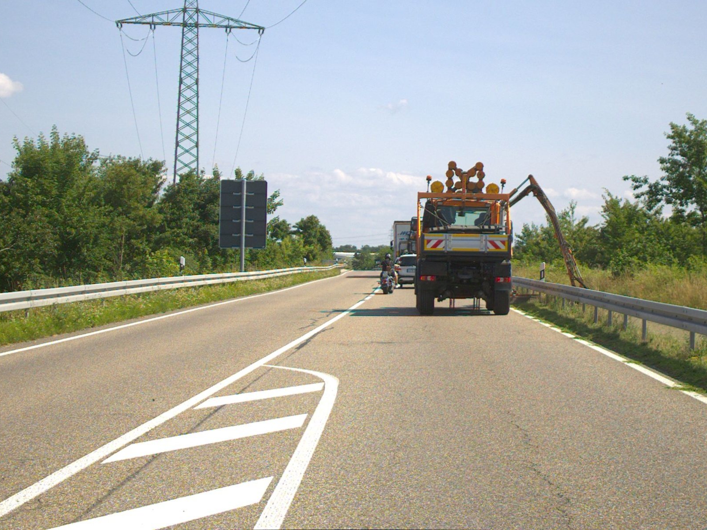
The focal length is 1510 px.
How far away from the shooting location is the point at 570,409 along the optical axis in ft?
48.0

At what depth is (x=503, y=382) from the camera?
688 inches

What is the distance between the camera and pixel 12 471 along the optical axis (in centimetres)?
1026

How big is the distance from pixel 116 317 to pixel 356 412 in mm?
16641

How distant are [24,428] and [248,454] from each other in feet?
8.40

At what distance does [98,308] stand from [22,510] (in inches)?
754

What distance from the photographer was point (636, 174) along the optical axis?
5756 cm

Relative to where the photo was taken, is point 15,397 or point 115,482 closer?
point 115,482

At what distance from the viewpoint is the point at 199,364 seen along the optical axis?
65.3 feet

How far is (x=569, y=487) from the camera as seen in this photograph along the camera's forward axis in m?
9.79

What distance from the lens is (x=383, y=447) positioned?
1176 cm

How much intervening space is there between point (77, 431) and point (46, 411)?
160cm

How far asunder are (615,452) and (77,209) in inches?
1799

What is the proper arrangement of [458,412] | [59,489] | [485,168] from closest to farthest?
[59,489] < [458,412] < [485,168]

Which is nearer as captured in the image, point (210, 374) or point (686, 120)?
point (210, 374)

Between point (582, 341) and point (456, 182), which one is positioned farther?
point (456, 182)

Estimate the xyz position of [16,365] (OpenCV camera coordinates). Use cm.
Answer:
(-436, 129, 1954)

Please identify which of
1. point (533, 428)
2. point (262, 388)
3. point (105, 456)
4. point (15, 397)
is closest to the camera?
point (105, 456)

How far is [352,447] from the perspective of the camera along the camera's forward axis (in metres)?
11.7

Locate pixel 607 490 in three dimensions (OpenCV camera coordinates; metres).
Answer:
(1.63, 1.44, 9.73)

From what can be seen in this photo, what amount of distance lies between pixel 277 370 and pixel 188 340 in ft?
19.6

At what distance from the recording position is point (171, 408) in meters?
14.4

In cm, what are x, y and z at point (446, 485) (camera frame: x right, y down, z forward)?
(60, 143, 988)
